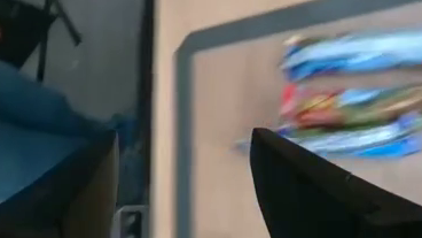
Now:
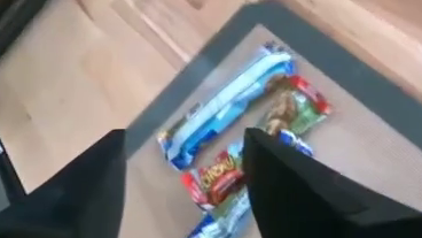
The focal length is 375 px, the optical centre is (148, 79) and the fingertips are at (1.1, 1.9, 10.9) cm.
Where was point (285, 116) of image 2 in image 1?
out of view
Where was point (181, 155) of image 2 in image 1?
[296, 69]
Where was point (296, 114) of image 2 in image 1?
out of view
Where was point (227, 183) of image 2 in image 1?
[321, 120]
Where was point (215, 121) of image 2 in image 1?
[351, 60]
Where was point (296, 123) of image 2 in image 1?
out of view
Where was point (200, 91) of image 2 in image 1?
[364, 20]
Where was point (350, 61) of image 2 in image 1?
out of view
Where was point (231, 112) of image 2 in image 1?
[372, 61]
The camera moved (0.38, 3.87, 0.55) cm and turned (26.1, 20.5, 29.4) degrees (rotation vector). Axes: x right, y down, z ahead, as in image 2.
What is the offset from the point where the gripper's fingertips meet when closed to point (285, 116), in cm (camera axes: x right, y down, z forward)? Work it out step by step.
Same point in image 1: out of view, so can't triangulate
Depth ≈ 30.0 cm
Right of the camera = (x - centre x) * depth / focal length = (285 - 148) * 30.0 / 375 = 11.0 cm
Down from the camera = (y - centre y) * depth / focal length = (116 - 79) * 30.0 / 375 = 3.0 cm
From the fingertips = (right, down, depth) - fingertips = (11.0, 3.0, 30.0) - (1.1, 1.9, 10.9) = (9.9, 1.1, 19.1) cm
Is that point where the fingertips would close? no
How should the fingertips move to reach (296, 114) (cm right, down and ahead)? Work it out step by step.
Same point in image 1: out of view, so can't triangulate
Depth ≈ 29.8 cm
Right of the camera = (x - centre x) * depth / focal length = (296 - 148) * 29.8 / 375 = 11.8 cm
Down from the camera = (y - centre y) * depth / focal length = (114 - 79) * 29.8 / 375 = 2.8 cm
From the fingertips = (right, down, depth) - fingertips = (11.8, 2.8, 29.8) - (1.1, 1.9, 10.9) = (10.7, 0.9, 18.9) cm
Is that point where the fingertips would close? no
